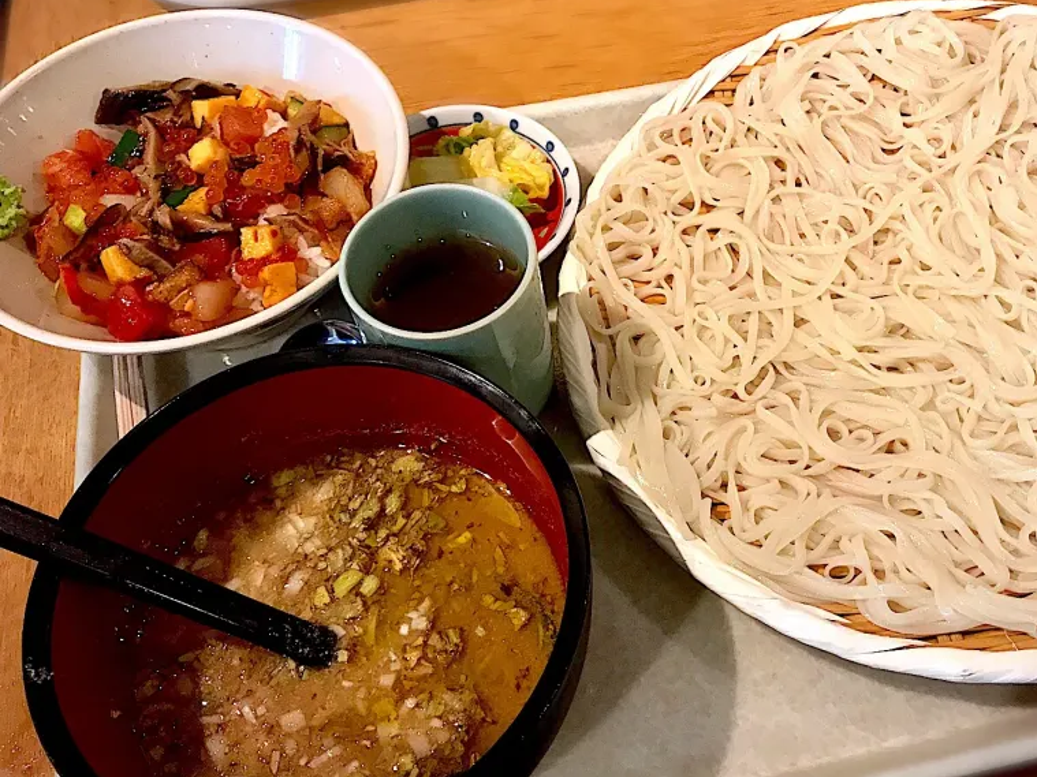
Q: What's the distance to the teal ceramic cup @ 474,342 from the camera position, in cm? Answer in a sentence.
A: The distance from the camera to the teal ceramic cup @ 474,342 is 38.9 cm.
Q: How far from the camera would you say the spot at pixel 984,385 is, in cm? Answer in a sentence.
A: From the viewpoint of this photo, the spot at pixel 984,385 is 42.2 cm away.
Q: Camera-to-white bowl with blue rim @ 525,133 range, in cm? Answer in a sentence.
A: The white bowl with blue rim @ 525,133 sits 51.1 cm from the camera.
